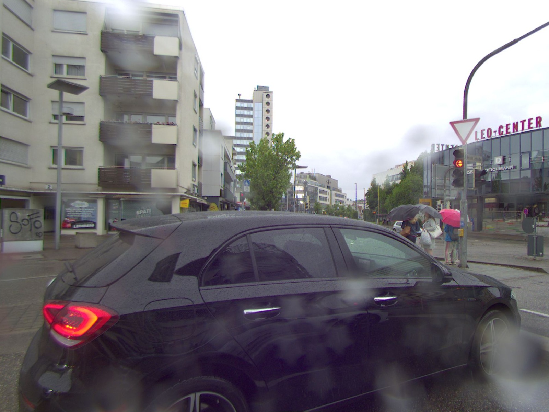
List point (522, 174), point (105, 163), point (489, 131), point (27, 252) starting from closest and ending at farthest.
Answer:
point (489, 131)
point (27, 252)
point (105, 163)
point (522, 174)

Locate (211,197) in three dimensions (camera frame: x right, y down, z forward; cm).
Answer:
(-595, -78, 3277)

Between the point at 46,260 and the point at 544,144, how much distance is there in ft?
151

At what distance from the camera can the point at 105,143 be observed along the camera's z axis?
23178 mm

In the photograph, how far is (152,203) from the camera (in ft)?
74.3

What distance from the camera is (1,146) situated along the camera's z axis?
20.0 metres

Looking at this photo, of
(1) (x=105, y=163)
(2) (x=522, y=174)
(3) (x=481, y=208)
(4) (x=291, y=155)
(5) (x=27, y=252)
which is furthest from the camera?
(3) (x=481, y=208)

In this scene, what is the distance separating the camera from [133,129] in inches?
894

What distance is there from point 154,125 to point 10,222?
11256 mm

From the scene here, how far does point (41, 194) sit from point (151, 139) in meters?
8.24

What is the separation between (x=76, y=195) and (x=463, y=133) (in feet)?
72.3

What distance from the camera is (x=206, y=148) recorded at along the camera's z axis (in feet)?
107

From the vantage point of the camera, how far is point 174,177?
22523 millimetres

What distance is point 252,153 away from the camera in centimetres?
3137

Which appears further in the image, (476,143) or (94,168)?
(94,168)

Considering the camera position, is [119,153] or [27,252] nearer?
[27,252]

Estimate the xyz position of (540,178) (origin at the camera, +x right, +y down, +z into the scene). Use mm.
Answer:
(30385, -3017, 36605)

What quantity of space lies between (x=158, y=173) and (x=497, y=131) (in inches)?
746

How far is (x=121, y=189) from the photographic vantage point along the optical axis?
74.1 ft

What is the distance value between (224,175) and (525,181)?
34.8m

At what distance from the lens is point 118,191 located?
22505mm

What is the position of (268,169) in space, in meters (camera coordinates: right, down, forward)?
(-0.50, -3.22, 30.93)

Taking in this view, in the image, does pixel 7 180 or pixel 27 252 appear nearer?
pixel 27 252
